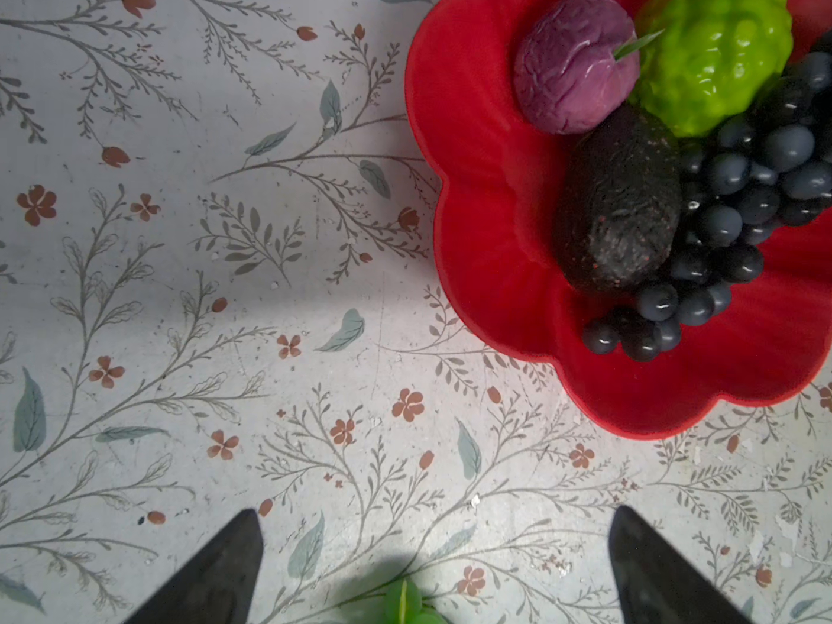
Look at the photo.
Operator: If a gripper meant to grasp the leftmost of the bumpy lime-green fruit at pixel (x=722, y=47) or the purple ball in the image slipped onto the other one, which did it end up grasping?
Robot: the bumpy lime-green fruit
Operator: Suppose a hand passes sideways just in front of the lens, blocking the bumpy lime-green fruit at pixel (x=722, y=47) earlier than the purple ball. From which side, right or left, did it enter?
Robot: right
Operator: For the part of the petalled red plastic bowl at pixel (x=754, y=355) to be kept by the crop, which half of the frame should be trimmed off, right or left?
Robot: left
